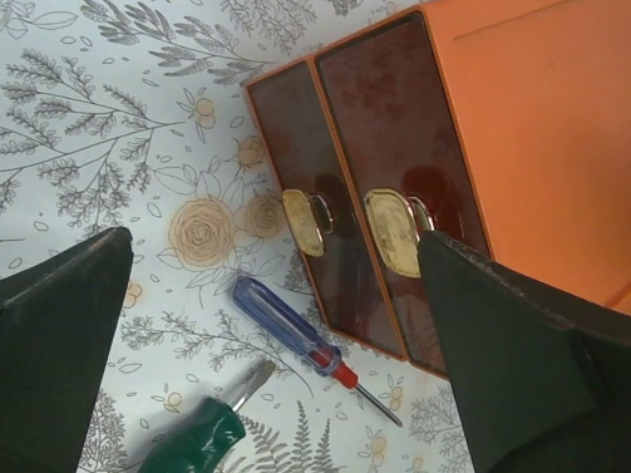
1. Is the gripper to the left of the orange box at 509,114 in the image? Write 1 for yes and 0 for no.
1
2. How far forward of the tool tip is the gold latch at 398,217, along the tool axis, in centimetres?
4 cm
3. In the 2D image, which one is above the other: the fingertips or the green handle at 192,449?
the fingertips
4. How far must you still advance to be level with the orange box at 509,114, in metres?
0.06 m
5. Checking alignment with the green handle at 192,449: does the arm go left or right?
left
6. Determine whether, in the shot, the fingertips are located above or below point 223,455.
above
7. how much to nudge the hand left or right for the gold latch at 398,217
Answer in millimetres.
51 mm right
